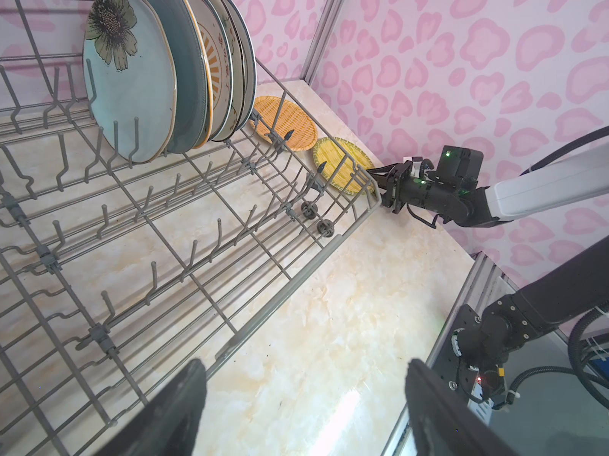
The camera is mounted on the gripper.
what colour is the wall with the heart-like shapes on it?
pink
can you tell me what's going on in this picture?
a wire dish rack holding some upright plates sits on a pale tabletop, with robot arms off to the right and a patterned wall behind.
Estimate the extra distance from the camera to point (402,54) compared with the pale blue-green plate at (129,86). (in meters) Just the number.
0.309
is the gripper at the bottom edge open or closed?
it's open
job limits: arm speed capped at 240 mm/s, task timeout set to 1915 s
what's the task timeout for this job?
1915 s
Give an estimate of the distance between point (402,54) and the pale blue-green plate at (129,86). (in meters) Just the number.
0.626
